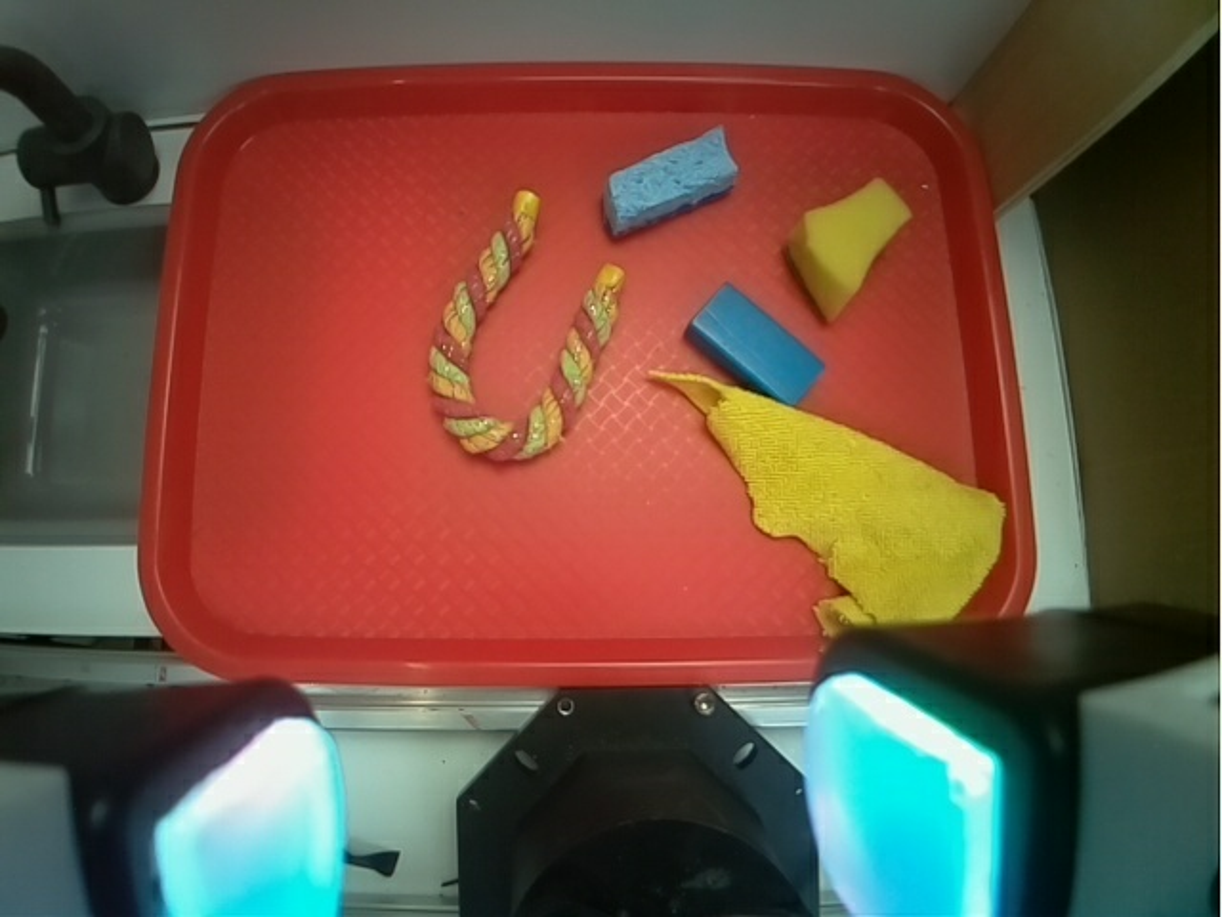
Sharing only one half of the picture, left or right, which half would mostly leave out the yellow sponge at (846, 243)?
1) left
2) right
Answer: 1)
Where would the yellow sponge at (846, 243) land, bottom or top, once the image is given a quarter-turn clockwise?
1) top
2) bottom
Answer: 2)
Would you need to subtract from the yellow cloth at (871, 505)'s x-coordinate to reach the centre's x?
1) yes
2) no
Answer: 1)
